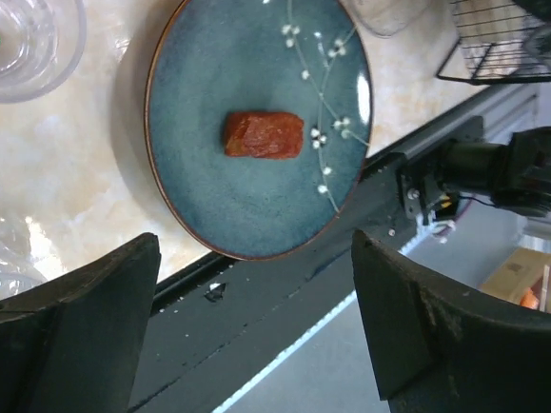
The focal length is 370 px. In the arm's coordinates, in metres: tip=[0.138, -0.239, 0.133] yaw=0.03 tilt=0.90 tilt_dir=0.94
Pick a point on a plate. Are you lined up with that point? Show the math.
Plate: at (262, 39)
Spot straight below the gripper: (141, 192)
Gap right in the picture ~ 0.091 m
Gap up in the picture ~ 0.102 m
Picture right, in the arm's axes = (cos(yaw), sin(yaw)) = (cos(0.03), sin(0.03)) = (1.000, 0.030)
Picture up, in the arm's axes = (-sin(yaw), cos(yaw)) = (-0.030, 1.000)
Move = gap right * picture right + gap up * picture up = 0.091 * (1.000, 0.030) + 0.102 * (-0.030, 1.000) = (0.088, 0.105) m
Target = tip + move = (0.138, -0.239) + (0.088, 0.105) = (0.226, -0.134) m
Distance to move = sqrt(0.088**2 + 0.105**2) = 0.137 m
Lined up (within 0.02 m)? 0.137 >= 0.02, so no
